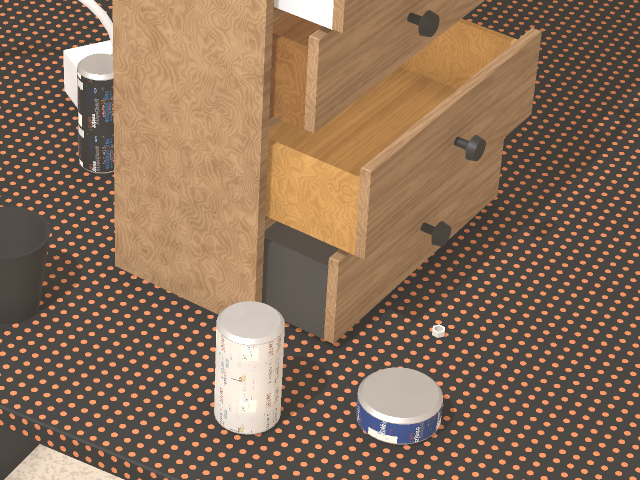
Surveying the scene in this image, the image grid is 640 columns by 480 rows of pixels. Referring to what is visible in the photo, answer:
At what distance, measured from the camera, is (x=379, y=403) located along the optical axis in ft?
7.05

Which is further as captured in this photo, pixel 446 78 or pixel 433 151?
pixel 446 78

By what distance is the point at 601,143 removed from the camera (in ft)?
8.54

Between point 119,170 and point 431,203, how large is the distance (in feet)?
1.09

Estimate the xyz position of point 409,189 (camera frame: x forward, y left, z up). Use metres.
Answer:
(2.197, -0.090, 0.051)

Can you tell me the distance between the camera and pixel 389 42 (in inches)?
86.20

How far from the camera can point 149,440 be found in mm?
2143

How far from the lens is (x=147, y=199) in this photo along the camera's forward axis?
2283mm

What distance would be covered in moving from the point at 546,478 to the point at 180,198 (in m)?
0.47

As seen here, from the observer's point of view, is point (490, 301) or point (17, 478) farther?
point (17, 478)

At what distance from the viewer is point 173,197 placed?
7.409 ft

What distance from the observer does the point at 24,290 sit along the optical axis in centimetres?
225.0

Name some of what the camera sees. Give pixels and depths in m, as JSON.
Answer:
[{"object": "can", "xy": [248, 367], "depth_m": 2.100}]

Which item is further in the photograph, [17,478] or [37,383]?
[17,478]

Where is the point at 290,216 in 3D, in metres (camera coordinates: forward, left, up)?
(2.203, 0.030, 0.024)

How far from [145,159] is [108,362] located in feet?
0.70

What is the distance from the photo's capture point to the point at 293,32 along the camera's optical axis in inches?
89.46

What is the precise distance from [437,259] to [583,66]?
18.17 inches
